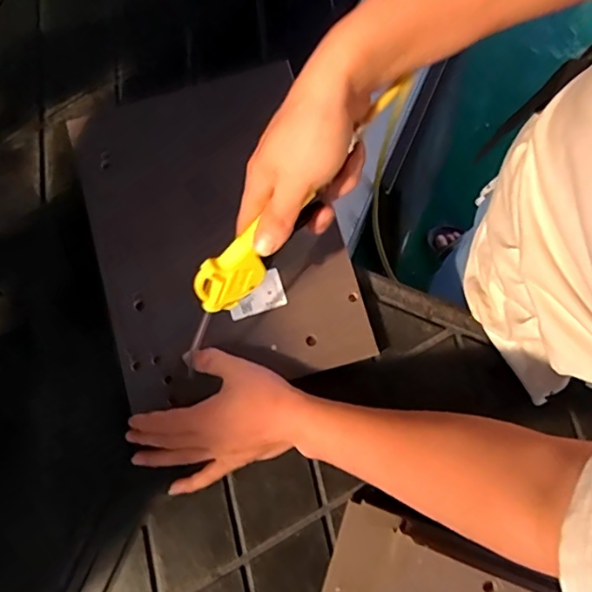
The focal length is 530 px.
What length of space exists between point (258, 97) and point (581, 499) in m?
0.509

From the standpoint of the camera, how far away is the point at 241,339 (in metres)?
0.551

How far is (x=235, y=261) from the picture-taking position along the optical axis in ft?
1.350

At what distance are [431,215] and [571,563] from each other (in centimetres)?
128.7

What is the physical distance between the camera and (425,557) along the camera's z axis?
0.408m

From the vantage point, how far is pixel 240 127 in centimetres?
60.3

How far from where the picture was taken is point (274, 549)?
0.534 metres

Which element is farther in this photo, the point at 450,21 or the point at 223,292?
the point at 223,292

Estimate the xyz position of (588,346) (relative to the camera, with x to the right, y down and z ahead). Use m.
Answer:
(0.210, 0.036, 0.375)

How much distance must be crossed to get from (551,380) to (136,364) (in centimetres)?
41.4

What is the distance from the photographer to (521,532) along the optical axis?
0.328 metres

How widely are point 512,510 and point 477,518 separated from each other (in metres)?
0.029

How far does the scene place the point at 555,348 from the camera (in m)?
0.388

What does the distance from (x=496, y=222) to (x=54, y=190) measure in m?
0.482

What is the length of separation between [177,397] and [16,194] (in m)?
0.298

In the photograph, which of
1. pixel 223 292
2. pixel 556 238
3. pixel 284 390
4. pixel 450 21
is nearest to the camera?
pixel 450 21

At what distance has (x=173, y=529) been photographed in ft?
1.755

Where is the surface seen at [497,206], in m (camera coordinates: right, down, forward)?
(0.192, -0.085, 0.499)

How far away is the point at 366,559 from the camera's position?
469mm

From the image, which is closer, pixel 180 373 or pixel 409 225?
pixel 180 373

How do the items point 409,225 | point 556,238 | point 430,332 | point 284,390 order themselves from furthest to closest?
point 409,225
point 430,332
point 284,390
point 556,238

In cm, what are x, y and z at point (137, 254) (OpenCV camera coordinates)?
(-17.3, -4.5, 57.9)

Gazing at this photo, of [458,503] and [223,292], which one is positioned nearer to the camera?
[458,503]
